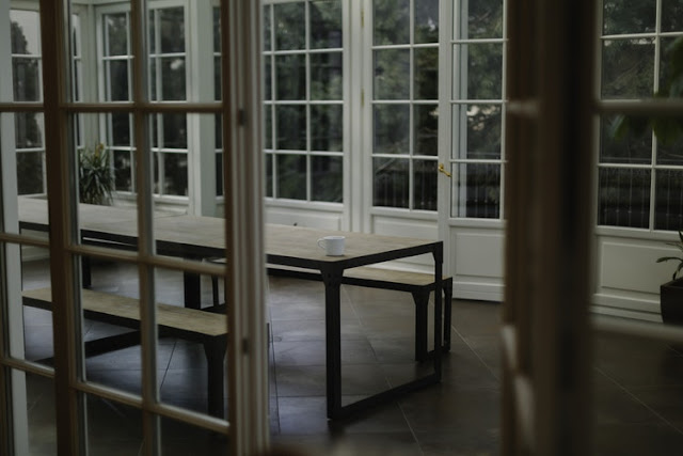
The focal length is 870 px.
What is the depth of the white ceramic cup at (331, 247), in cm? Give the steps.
Opposite edges: (317, 243), (345, 243)
Real span ≈ 14.1 cm
Span in the image = 345 - 317 = 28 px
Depth = focal length * real span / span in the image = 870 * 14.1 / 28 = 438.1 cm
